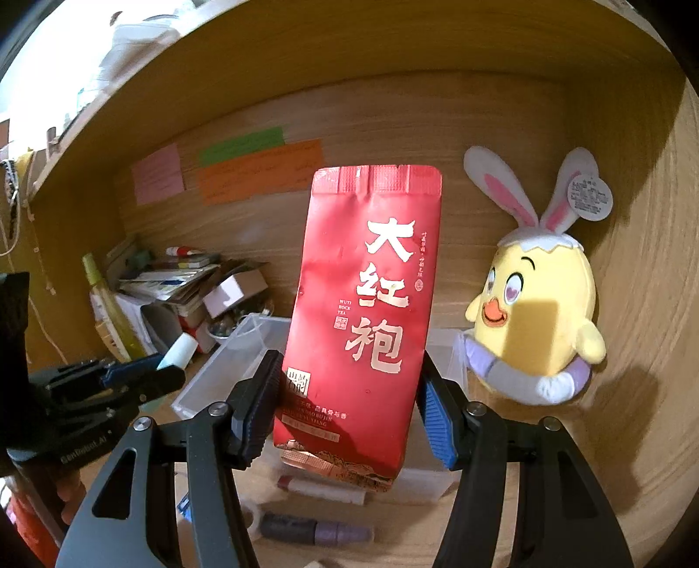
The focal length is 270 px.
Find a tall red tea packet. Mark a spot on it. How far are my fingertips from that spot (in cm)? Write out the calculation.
Where the fingertips would meet: at (346, 364), depth ~ 12.9 cm
Tall red tea packet: at (355, 348), depth ~ 9.7 cm
Forward = object depth - fingertip depth = 9.7 - 12.9 = -3.2 cm
Right of the fingertips ~ 0.3 cm
Down from the fingertips ~ -1.6 cm
Total distance = sqrt(forward**2 + right**2 + down**2) = sqrt((-3.2)**2 + 0.3**2 + (-1.6)**2) = 3.6 cm
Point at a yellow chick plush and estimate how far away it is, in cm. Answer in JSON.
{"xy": [532, 310], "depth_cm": 19.3}
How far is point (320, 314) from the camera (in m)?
0.103
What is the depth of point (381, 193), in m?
0.097
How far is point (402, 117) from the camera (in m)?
0.258
